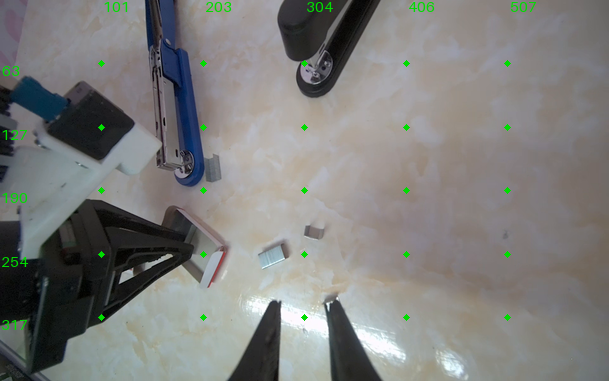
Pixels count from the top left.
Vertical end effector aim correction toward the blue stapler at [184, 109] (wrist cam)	up
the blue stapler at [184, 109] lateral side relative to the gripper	left
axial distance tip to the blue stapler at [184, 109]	187mm
